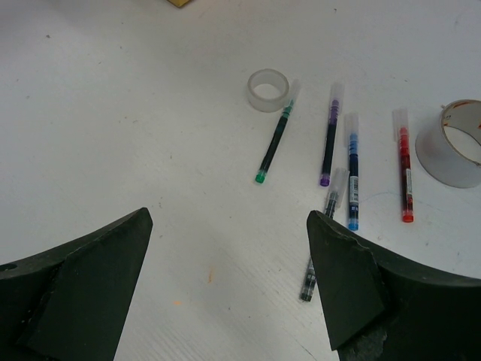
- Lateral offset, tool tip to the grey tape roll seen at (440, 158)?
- 212 mm to the right, more or less.
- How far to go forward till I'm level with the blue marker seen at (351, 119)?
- 201 mm in the pointing direction.
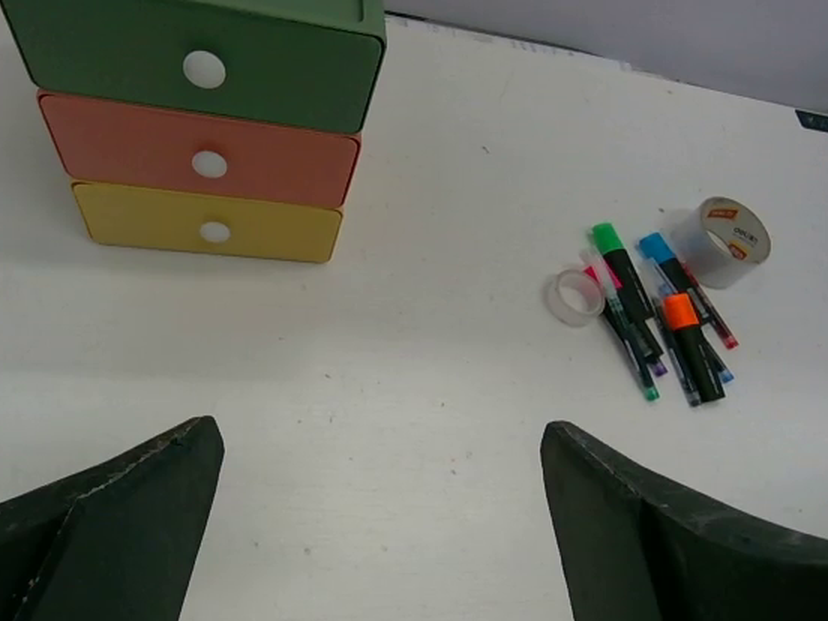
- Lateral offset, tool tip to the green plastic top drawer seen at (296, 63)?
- 53 mm to the left, more or less.
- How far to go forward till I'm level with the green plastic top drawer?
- 246 mm in the pointing direction.
